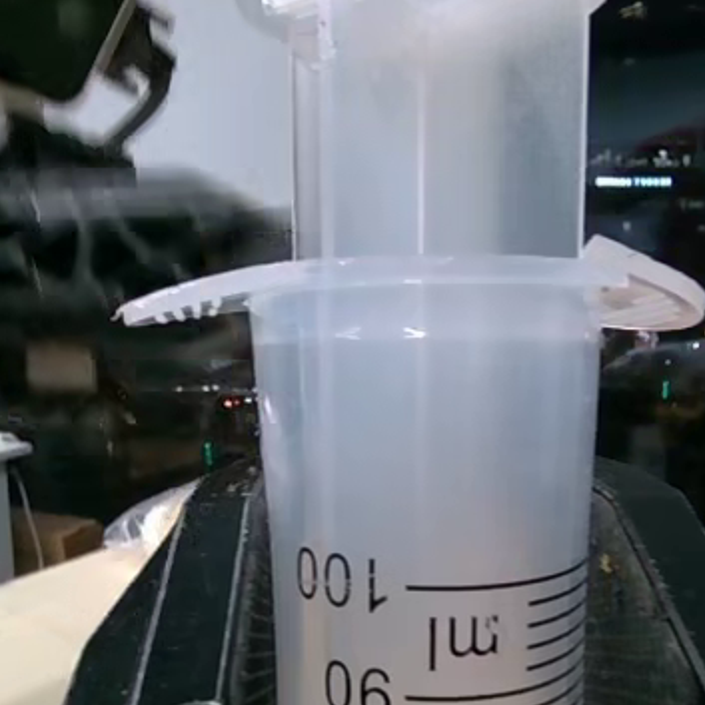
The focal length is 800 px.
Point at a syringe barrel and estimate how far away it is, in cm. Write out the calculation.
Position in the image: (440, 84)
Edge pixels: (294, 116), (584, 116)
Size in pixels = 584 - 294 = 290 px
Physical size ≈ 2.6 cm
Distance from the camera = focal length · physical size / size in pixels = 800 · 2.6 / 290 = 7.2 cm
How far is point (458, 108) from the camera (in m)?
0.070
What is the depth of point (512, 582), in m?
0.070
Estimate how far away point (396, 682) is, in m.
0.072
